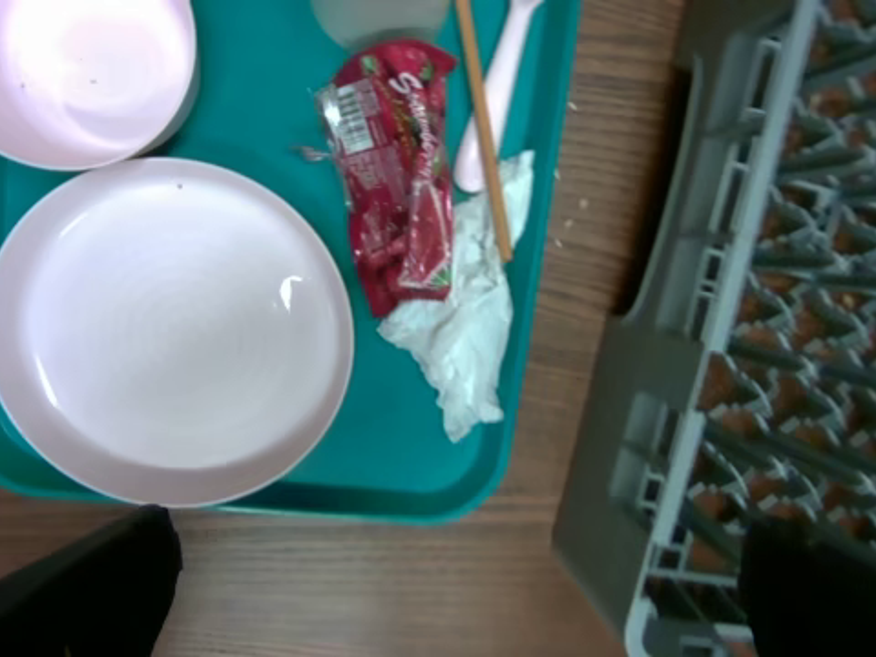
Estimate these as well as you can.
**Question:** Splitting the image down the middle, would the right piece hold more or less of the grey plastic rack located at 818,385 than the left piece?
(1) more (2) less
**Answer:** (1)

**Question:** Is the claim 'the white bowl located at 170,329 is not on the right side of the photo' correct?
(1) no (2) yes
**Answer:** (2)

